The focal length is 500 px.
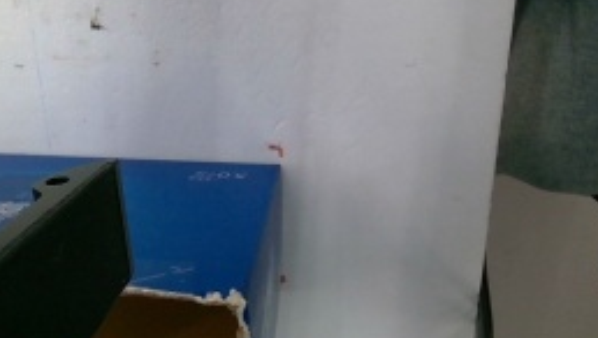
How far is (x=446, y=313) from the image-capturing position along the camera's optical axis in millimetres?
361

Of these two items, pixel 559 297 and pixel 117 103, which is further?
pixel 559 297

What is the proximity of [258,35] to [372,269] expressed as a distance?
17.6 cm

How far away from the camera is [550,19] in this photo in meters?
0.369

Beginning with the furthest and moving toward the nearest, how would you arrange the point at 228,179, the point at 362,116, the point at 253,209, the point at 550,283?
the point at 550,283 > the point at 362,116 > the point at 228,179 > the point at 253,209

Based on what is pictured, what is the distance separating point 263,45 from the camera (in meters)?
0.313

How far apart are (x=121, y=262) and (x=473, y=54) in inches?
10.61

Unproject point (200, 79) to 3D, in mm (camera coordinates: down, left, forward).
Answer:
(-56, 62, 321)

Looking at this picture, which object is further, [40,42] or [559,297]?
[559,297]

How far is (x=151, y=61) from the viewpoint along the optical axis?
1.047 feet

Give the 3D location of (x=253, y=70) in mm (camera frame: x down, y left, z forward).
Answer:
(-62, 28, 318)

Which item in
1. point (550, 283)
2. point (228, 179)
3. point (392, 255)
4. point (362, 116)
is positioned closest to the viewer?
point (228, 179)

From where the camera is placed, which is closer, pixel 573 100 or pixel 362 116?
pixel 362 116

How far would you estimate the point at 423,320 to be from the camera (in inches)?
14.29

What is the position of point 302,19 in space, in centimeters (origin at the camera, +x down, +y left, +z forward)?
(-9.1, -0.2, 30.7)

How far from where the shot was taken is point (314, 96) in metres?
0.320

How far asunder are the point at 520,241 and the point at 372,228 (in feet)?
2.561

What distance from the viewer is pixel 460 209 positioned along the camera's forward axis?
0.337 m

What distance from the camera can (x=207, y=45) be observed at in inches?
12.38

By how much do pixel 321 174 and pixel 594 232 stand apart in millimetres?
890

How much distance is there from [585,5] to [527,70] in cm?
6.0

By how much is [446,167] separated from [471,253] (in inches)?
2.62

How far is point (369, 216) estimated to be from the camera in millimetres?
342
